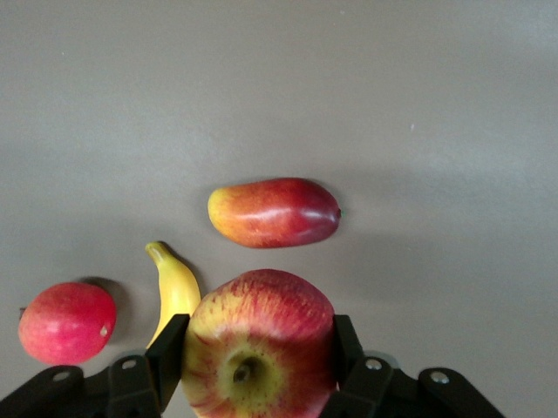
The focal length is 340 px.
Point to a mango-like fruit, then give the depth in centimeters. (275,212), 29.2 cm
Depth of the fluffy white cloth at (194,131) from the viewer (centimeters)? I don't see the fluffy white cloth anywhere in the frame.
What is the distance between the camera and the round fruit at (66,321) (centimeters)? 29.7 cm
